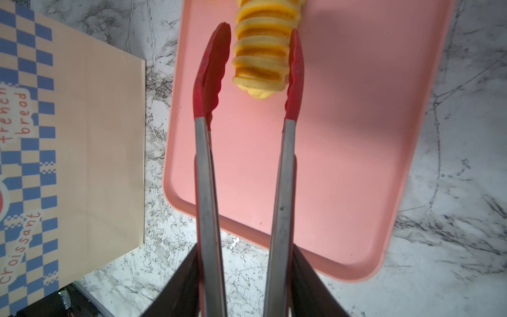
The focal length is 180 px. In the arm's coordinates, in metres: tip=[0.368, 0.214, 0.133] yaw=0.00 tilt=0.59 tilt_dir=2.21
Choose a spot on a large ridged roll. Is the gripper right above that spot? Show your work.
Large ridged roll: at (266, 19)
Going straight down, the gripper lands at: (244, 253)
Gap right in the image ≈ -0.003 m
Gap up in the image ≈ 0.156 m
Image right, in the arm's axes = (cos(yaw), sin(yaw)) = (cos(0.00), sin(0.00)) = (1.000, 0.000)
Image up, in the arm's axes = (-sin(yaw), cos(yaw)) = (0.000, 1.000)
Move = gap right × image right + gap up × image up = -0.003 × (1.000, 0.000) + 0.156 × (0.000, 1.000) = (-0.003, 0.156) m
Target = tip + move = (0.368, 0.214) + (-0.003, 0.156) = (0.365, 0.370) m
Distance to move = √((-0.003)² + 0.156²) = 0.156 m
Lined up (within 0.02 m)? 0.156 ≥ 0.02, so no
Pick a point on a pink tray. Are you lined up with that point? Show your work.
Pink tray: at (372, 43)
Going straight down, the gripper lands at: (244, 253)
Gap right in the image ≈ 0.085 m
Gap up in the image ≈ 0.145 m
Image right, in the arm's axes = (cos(yaw), sin(yaw)) = (cos(0.00), sin(0.00)) = (1.000, 0.000)
Image up, in the arm's axes = (-sin(yaw), cos(yaw)) = (0.000, 1.000)
Move = gap right × image right + gap up × image up = 0.085 × (1.000, 0.000) + 0.145 × (0.000, 1.000) = (0.085, 0.145) m
Target = tip + move = (0.368, 0.214) + (0.085, 0.145) = (0.453, 0.359) m
Distance to move = √(0.085² + 0.145²) = 0.168 m
Lined up (within 0.02 m)? 0.168 ≥ 0.02, so no
